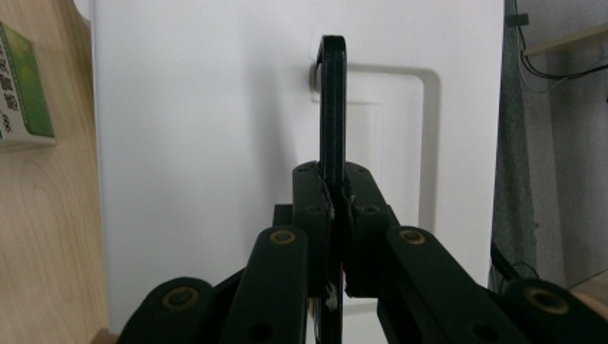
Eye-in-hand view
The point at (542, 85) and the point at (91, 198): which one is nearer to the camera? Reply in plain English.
That's the point at (91, 198).
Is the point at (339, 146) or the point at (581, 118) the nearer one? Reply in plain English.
Pretty sure it's the point at (339, 146).
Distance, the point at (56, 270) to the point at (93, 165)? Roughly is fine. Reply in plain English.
Close to 9 cm.
